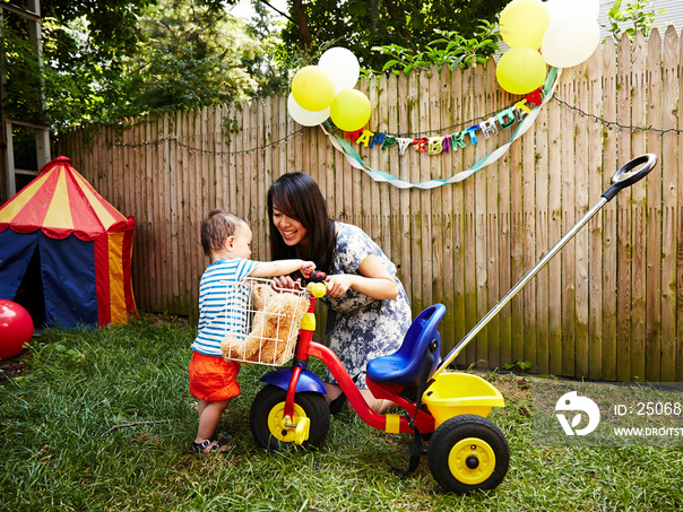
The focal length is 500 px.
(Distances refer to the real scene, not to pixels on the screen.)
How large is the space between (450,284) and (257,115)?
7.56 feet

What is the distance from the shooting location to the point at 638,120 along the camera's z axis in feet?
10.3

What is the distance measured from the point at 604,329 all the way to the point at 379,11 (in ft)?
27.7

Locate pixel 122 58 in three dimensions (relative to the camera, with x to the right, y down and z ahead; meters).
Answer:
(-5.01, -4.54, 11.55)

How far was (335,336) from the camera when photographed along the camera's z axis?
290 cm

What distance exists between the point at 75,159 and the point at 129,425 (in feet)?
14.6

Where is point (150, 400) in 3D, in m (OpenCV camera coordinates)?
(-1.12, 0.85, 2.95)

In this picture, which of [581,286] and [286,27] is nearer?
[581,286]

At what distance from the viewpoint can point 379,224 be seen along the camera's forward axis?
397cm

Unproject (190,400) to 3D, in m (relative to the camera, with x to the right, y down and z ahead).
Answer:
(-0.89, 0.85, 2.96)

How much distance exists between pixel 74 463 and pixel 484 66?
11.3ft

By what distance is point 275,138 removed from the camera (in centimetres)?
443

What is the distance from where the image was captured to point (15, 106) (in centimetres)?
561

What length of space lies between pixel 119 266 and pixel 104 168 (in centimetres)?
148

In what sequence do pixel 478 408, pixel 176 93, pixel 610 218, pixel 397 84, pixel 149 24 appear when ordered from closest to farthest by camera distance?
pixel 478 408
pixel 610 218
pixel 397 84
pixel 176 93
pixel 149 24

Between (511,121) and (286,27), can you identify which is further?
(286,27)

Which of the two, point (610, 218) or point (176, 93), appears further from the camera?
point (176, 93)

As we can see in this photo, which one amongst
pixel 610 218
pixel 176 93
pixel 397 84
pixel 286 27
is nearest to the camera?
pixel 610 218

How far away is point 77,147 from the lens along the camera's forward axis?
19.5ft

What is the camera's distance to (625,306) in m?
3.21

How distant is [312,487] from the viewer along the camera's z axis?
2025mm

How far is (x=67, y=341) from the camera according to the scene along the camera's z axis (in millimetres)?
4160

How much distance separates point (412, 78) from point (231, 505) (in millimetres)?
3117
